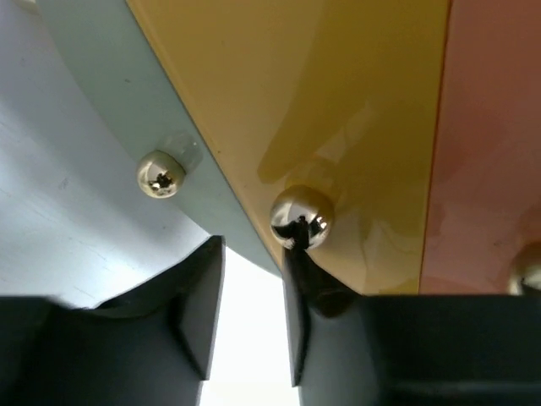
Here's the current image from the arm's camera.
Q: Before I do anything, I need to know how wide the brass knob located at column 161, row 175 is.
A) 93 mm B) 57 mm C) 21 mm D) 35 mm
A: C
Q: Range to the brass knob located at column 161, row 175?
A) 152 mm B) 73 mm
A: A
